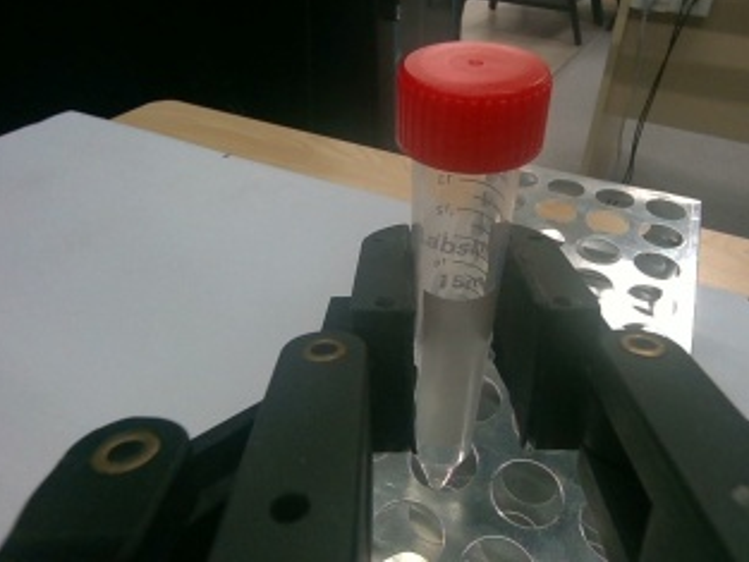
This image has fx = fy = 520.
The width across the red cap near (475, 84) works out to 1.9 centimetres.
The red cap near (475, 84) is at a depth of 6.2 centimetres.
